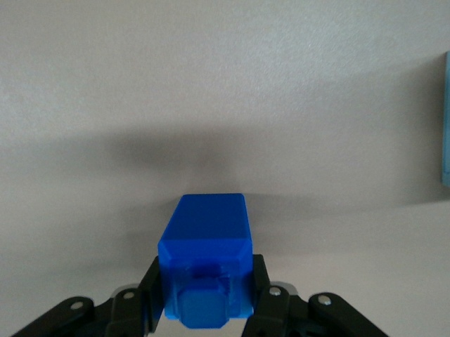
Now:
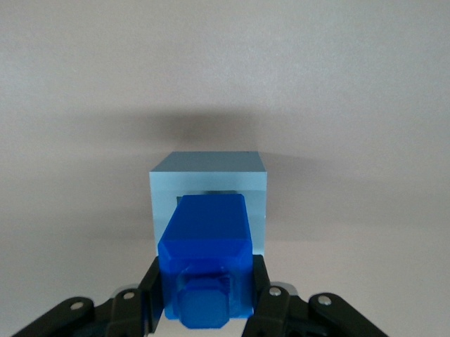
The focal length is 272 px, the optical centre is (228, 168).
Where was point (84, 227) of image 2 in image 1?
[299, 207]
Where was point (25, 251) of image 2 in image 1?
hidden
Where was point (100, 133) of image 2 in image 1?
[332, 43]
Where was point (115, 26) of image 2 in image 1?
out of view
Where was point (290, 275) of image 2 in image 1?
out of view
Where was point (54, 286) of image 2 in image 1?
hidden
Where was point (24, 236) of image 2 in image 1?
hidden
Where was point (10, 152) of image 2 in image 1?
[185, 97]
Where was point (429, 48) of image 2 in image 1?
out of view
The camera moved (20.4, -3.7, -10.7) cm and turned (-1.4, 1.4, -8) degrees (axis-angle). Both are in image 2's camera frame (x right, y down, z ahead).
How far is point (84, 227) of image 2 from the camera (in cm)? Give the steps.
In image 1: (299, 207)
Lens distortion: small
Without the rotation = (299, 207) rotated by (1.4, -1.4, 8) degrees = (286, 209)
Parallax in x = 286 − 84 = 202 px
Pixels from centre = 286 − 228 = 58 px
Depth = (focal length × move right − pixels from centre × move ahead) ÷ parallax = (272 × 20.4 − 58 × (-10.7)) ÷ 202 = (5548.8 − (-620.6)) ÷ 202 = 6169.4 ÷ 202 = 30.5 cm
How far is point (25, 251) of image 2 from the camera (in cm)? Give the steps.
In image 1: hidden, so can't triangulate
Estimated depth ≈ 31.1 cm
